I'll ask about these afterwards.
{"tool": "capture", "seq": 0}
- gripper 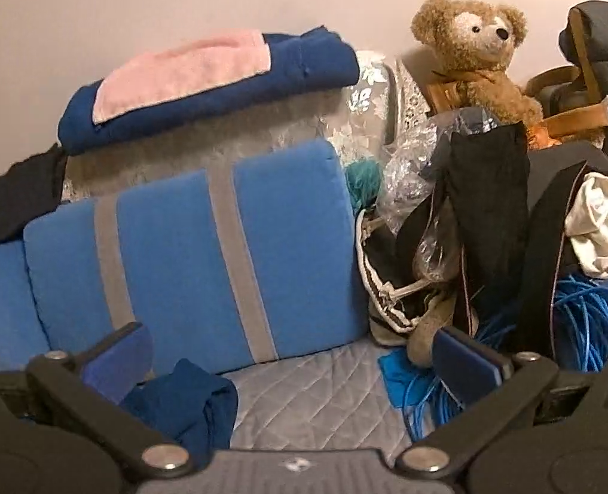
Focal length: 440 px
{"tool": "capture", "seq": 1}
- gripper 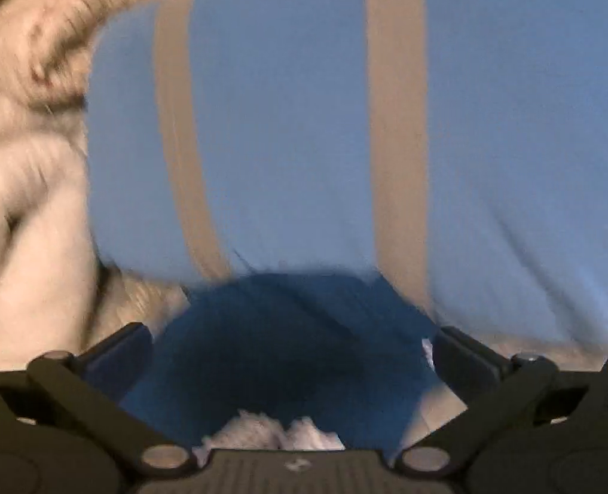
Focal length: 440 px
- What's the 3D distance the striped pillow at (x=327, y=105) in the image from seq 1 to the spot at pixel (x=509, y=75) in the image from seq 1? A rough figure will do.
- Best guess: 0.13 m.
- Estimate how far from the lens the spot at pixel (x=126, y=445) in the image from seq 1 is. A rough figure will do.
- Roughly 0.06 m.
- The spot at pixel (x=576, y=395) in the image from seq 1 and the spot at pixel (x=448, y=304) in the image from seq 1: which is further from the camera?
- The spot at pixel (x=448, y=304) in the image from seq 1, by depth.
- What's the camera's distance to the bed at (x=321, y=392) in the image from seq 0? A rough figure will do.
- Approximately 0.68 m.
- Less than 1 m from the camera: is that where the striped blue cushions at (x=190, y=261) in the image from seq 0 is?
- Yes
